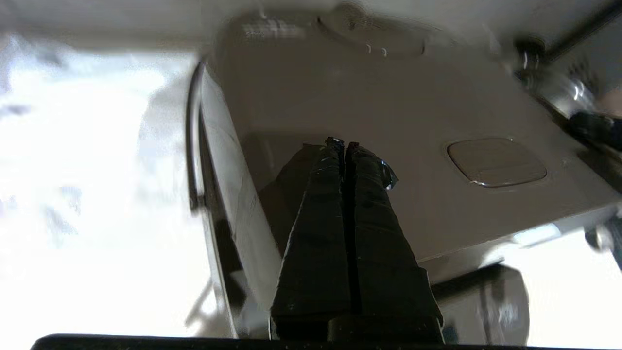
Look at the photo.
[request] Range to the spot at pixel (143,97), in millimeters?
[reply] Somewhere near 427 mm.
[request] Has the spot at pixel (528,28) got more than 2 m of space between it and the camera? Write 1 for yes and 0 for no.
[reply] 0
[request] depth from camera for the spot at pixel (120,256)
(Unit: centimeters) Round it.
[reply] Around 36 cm.
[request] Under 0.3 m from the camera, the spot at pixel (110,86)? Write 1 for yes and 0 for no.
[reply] 0
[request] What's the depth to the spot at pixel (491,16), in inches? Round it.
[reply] 23 in from the camera.
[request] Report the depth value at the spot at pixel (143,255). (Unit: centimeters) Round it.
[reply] 37 cm.
